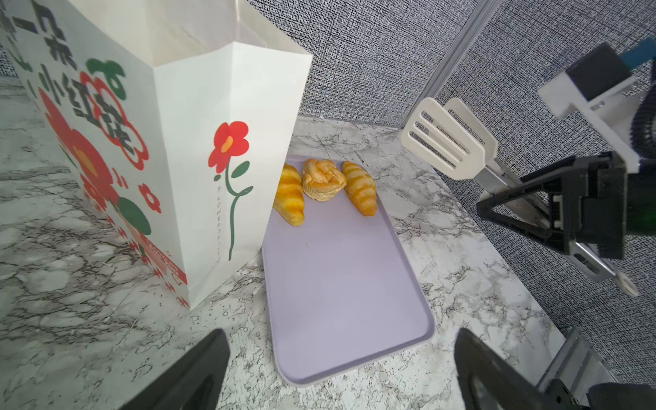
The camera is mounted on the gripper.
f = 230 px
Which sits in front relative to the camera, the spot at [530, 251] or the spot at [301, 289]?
the spot at [301, 289]
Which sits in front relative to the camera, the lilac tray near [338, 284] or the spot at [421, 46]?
the lilac tray near [338, 284]
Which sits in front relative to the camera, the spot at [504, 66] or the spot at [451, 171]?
the spot at [451, 171]
